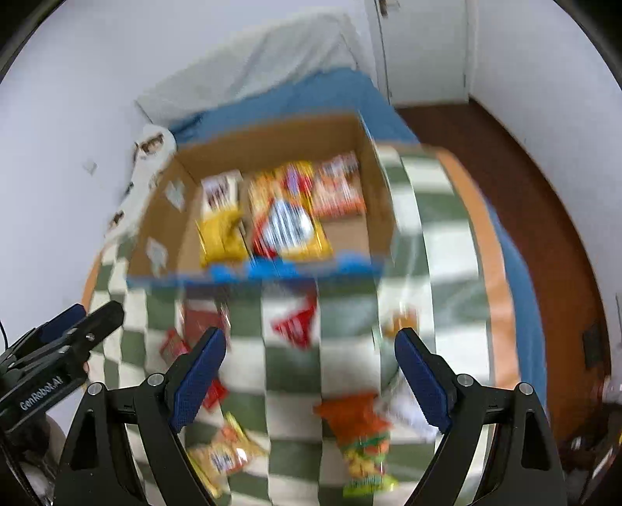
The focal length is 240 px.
Operator: What's the camera depth reading for the spot at x=353, y=395 in millimeters? Just the number.
Robot: 246
Operator: If I'm looking through this camera, how far away is the spot at x=198, y=424 in millimeters? Just the number.
Robot: 258
Operator: Depth check: which is nearer the camera, the spot at x=441, y=83 or the spot at x=392, y=342?
Robot: spot at x=392, y=342
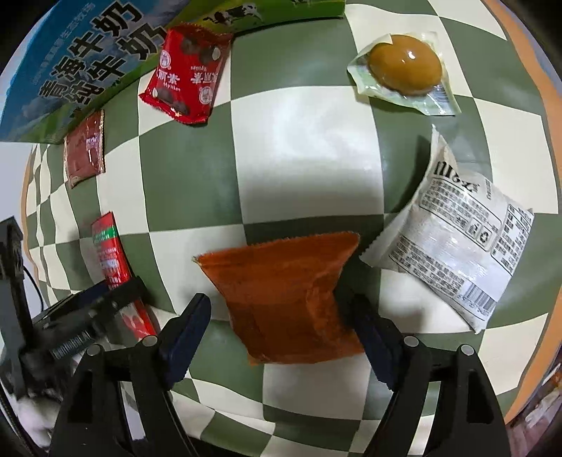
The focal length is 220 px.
Operator: What's the camera depth reading for the spot at x=255, y=218 in millimeters? Just the number.
Robot: 152
Operator: If I'm looking through this camera, how far away is the spot at x=287, y=374 in millimeters? Just the number.
Robot: 174
Operator: Depth check: which is nearer the camera, the spot at x=429, y=99 or the spot at x=168, y=131?
Robot: spot at x=429, y=99
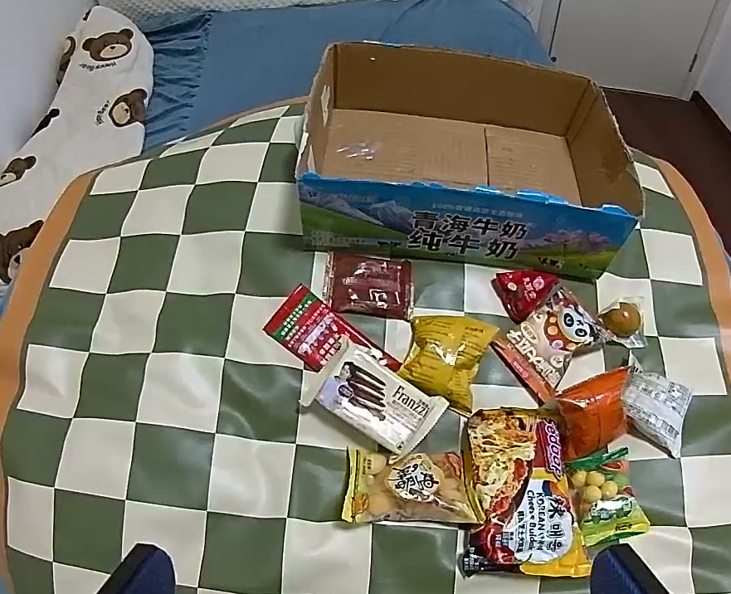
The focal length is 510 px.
Operator: What's the camera depth reading for the spot at x=444, y=28 in millimeters? Just the number.
Robot: 1361
Operator: If I'm looking through this camera, how far away is the spot at x=575, y=49 in millimeters? Just the number.
Robot: 1836
Operator: Depth check: which is nearer the camera, the spot at x=276, y=130 or the spot at x=221, y=7?
Robot: spot at x=276, y=130
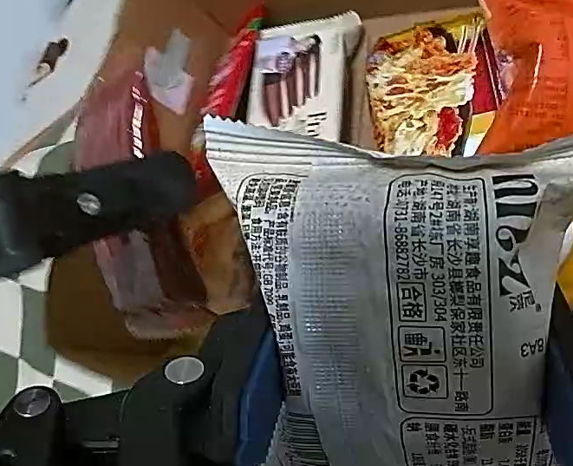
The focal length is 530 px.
Operator: What's the camera depth reading for the spot at x=400, y=460 in millimeters? Just the number.
Robot: 106
Operator: If I'm looking through this camera, how far away is the spot at x=435, y=401 in millimeters? Just the number.
Robot: 97
